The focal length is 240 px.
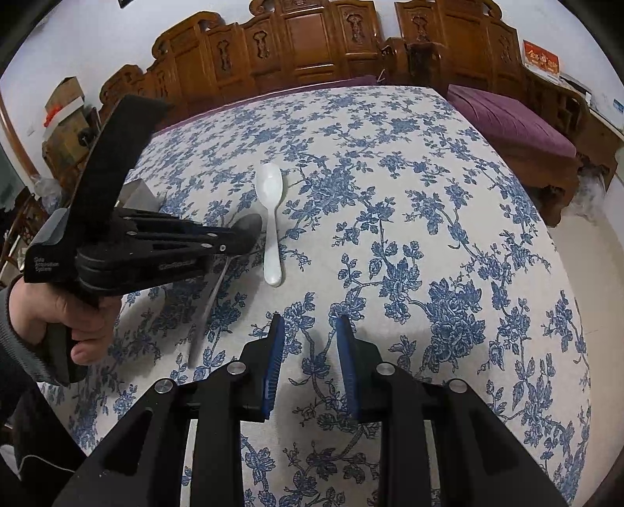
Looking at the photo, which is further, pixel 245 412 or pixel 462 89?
pixel 462 89

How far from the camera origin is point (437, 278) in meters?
0.165

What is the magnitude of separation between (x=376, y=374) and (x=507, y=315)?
0.138 meters

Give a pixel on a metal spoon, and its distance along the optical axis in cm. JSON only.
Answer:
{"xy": [212, 301], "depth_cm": 19.1}

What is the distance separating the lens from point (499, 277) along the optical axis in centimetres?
15.1

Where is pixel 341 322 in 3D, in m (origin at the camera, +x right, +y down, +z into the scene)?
(0.014, 0.034, 0.116)

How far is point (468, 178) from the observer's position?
0.227m

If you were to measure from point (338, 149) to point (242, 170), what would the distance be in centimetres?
13.4

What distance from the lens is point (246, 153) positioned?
0.349 meters

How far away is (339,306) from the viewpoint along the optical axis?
168 millimetres

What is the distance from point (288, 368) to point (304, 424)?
40 mm

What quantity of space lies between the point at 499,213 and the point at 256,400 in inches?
10.16

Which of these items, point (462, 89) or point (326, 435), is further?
point (462, 89)

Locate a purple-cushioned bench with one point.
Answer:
(516, 124)

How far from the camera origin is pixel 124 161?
0.086 meters

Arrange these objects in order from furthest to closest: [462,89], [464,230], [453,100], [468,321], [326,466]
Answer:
[462,89], [453,100], [464,230], [468,321], [326,466]

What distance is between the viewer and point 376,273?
0.178m

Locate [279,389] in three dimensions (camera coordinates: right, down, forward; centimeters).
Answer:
(-2.1, 8.8, 13.9)

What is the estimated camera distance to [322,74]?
3.133 feet
